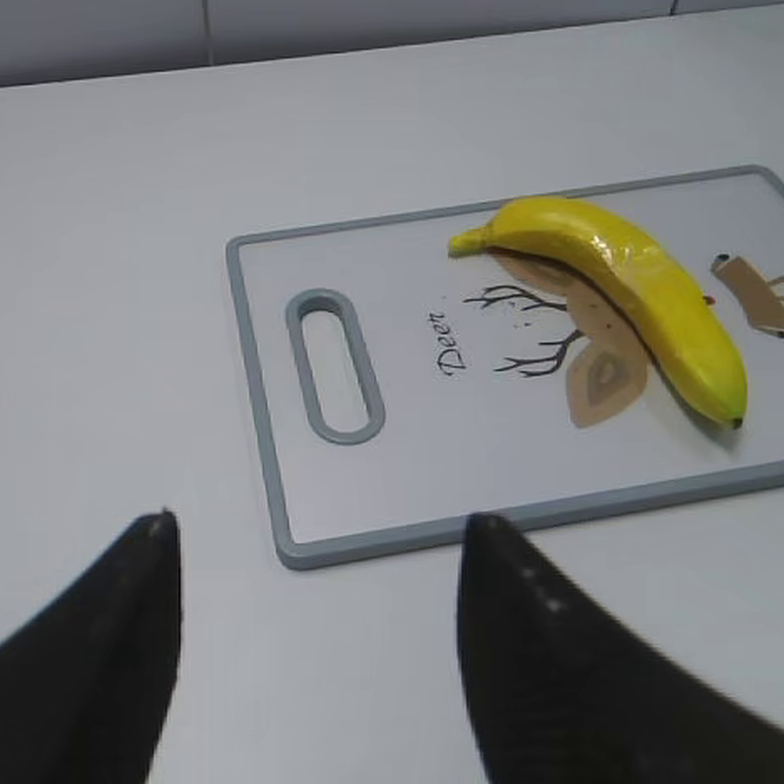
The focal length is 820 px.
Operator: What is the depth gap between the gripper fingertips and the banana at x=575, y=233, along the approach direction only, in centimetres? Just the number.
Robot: 36.0
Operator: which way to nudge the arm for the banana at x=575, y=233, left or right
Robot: right
